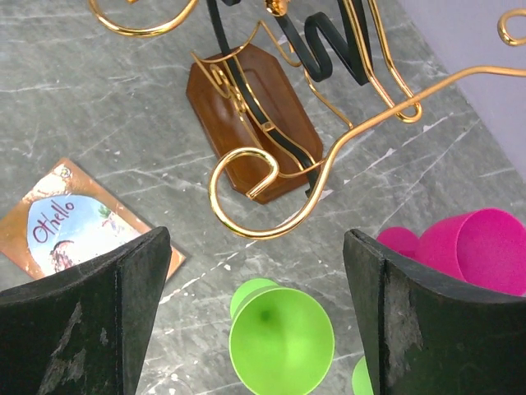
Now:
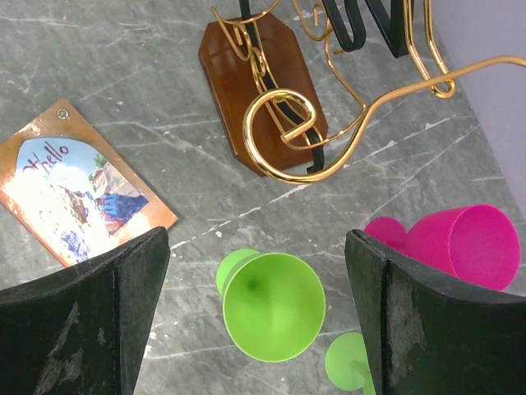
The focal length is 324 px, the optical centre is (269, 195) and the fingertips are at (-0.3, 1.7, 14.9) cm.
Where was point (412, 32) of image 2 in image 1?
[369, 64]
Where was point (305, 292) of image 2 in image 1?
[313, 322]
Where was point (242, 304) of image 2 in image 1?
[256, 337]
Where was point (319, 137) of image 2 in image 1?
[311, 160]
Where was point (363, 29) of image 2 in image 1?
[328, 58]
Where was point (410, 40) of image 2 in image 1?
[369, 71]
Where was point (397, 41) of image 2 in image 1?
[359, 70]
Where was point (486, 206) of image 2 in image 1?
[491, 210]
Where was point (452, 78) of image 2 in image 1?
[417, 101]
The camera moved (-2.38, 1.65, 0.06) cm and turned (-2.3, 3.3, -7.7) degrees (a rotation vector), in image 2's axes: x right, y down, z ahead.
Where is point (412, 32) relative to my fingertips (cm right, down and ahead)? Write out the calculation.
Match in image 1: (369, 64)
Lens distortion: small
Corrected for the turn = (369, 64) rotated by (2.3, -3.3, 7.7) degrees = (368, 65)
Shift in x = 368 − 412 = -44 px
Pixels from centre = 368 − 269 = 99 px
Depth = (focal length × move right − pixels from centre × move ahead) ÷ shift = (324 × (-2.38) − 99 × 0.06) ÷ (-44) = (-771.12 − 5.94) ÷ (-44) = -777.06 ÷ (-44) = 17.7 cm
Right of the camera = (x − centre x) × depth ÷ focal length = (412 − 269) × 17.7 ÷ 324 = 7.8 cm
Down from the camera = (y − centre y) × depth ÷ focal length = (32 − 195) × 17.7 ÷ 324 = -8.9 cm
From the fingertips = (right, down, depth) − fingertips = (7.8, -8.9, 17.7) − (-0.3, 1.7, 14.9) = (8.1, -10.6, 2.8) cm
Would closing now pinch that exact spot? no
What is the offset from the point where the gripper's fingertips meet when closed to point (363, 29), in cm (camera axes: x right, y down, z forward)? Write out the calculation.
Match in image 1: (328, 58)
Lens distortion: small
Corrected for the turn = (328, 58) rotated by (2.3, -3.3, 7.7) degrees = (329, 52)
Shift in x = 329 − 363 = -34 px
Pixels from centre = 329 − 269 = 60 px
Depth = (focal length × move right − pixels from centre × move ahead) ÷ shift = (324 × (-2.38) − 60 × 0.06) ÷ (-34) = (-771.12 − 3.6) ÷ (-34) = -774.72 ÷ (-34) = 22.8 cm
Right of the camera = (x − centre x) × depth ÷ focal length = (363 − 269) × 22.8 ÷ 324 = 6.6 cm
Down from the camera = (y − centre y) × depth ÷ focal length = (29 − 195) × 22.8 ÷ 324 = -11.7 cm
From the fingertips = (right, down, depth) − fingertips = (6.6, -11.7, 22.8) − (-0.3, 1.7, 14.9) = (6.9, -13.4, 7.9) cm
Would closing now pinch that exact spot? no
